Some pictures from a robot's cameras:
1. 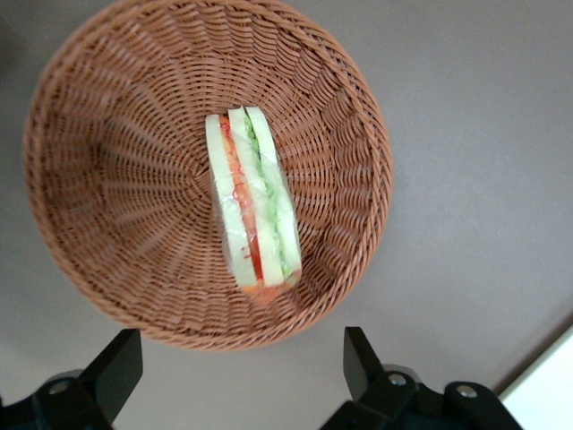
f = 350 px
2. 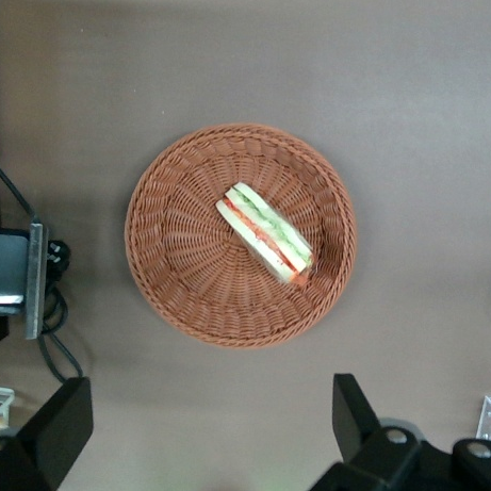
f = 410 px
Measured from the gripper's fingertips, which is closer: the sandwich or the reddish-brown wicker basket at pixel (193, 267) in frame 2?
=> the sandwich
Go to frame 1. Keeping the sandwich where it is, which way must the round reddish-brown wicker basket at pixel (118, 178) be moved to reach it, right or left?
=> right
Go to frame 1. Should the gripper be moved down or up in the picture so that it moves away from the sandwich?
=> down
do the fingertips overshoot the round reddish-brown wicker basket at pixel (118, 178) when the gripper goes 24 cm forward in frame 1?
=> yes
